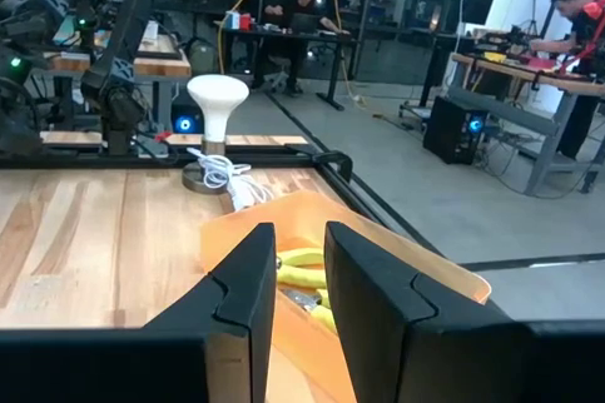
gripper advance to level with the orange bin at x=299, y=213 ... 398 millimeters
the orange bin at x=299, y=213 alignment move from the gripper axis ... 31 millimeters to the right; 187 millimeters down
